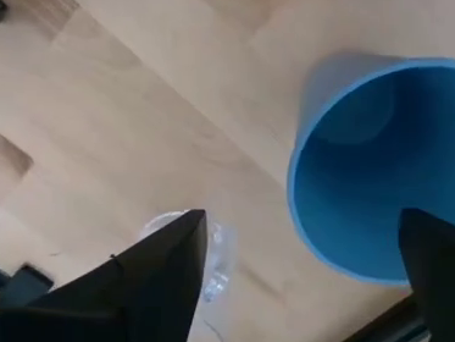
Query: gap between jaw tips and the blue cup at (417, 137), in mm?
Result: 118 millimetres
